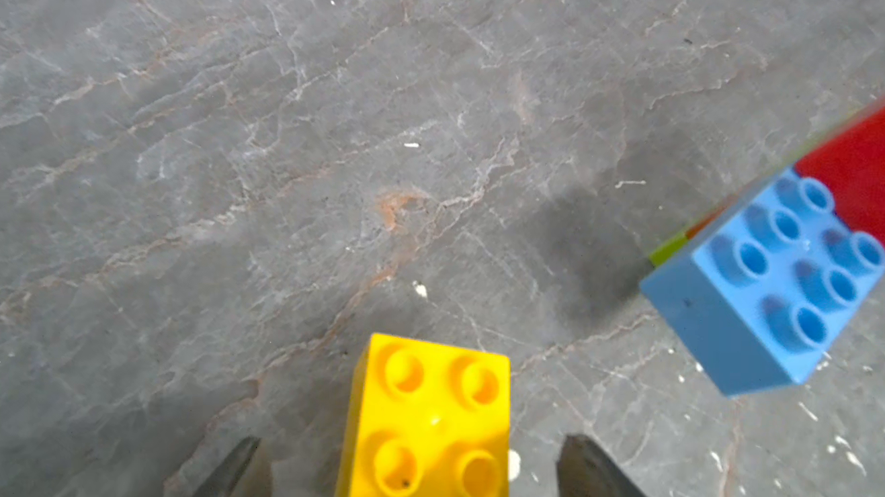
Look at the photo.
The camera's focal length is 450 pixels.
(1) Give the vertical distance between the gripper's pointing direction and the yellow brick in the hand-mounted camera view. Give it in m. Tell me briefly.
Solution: Looks like 0.011 meters up.
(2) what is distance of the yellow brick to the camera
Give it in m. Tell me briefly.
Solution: Approximately 0.091 meters.
